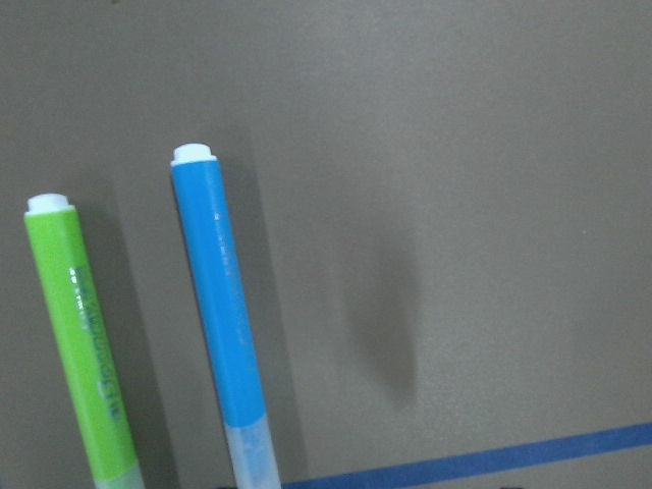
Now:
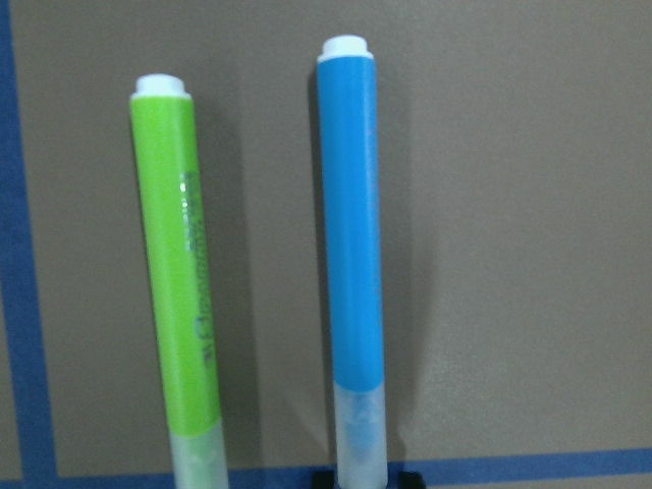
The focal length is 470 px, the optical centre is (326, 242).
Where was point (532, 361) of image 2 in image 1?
[399, 379]
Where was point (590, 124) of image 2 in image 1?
[413, 181]
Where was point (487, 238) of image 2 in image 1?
[342, 283]
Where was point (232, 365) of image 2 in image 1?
[143, 414]
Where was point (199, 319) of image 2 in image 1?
[103, 383]
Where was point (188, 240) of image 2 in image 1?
[84, 321]
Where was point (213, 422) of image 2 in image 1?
[127, 465]
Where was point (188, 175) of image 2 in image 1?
[78, 269]
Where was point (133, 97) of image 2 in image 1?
[26, 214]
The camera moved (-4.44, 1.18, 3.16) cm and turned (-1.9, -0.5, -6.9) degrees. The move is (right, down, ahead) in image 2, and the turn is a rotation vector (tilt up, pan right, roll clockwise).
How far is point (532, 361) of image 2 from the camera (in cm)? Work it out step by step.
Same point in image 1: (399, 379)
Lens distortion: small
Without the rotation = (399, 379) rotated by (1.9, 0.5, 6.9) degrees = (387, 370)
Shift in x = 387 − 532 = -145 px
Pixels from centre = 387 − 326 = 61 px
Depth = (focal length × move right − pixels from centre × move ahead) / shift = (470 × (-4.44) − 61 × 3.16) / (-145) = (-2086.8 − 192.76) / (-145) = -2279.56 / (-145) = 15.7 cm
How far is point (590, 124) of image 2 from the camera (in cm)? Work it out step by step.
Same point in image 1: (413, 181)
Lens distortion: small
Without the rotation = (413, 181) rotated by (1.9, 0.5, 6.9) degrees = (425, 176)
Shift in x = 425 − 590 = -165 px
Pixels from centre = 425 − 326 = 99 px
Depth = (focal length × move right − pixels from centre × move ahead) / shift = (470 × (-4.44) − 99 × 3.16) / (-165) = (-2086.8 − 312.84) / (-165) = -2399.64 / (-165) = 14.5 cm
